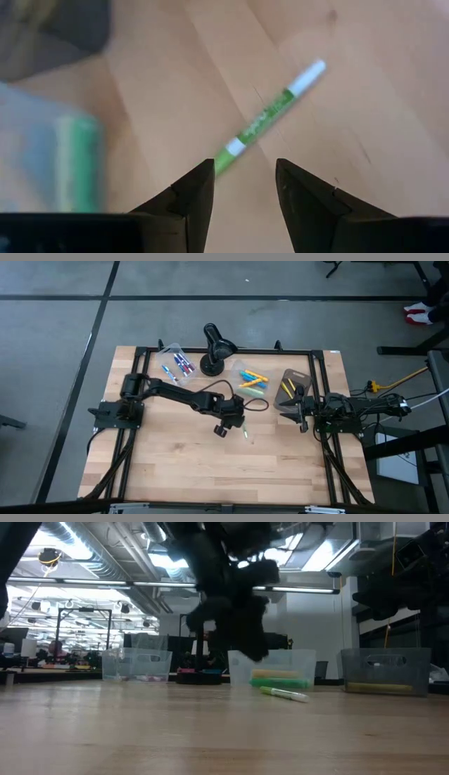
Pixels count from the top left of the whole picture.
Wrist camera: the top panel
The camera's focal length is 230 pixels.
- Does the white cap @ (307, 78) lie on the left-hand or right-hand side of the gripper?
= right
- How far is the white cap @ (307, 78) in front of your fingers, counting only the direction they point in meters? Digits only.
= 0.070
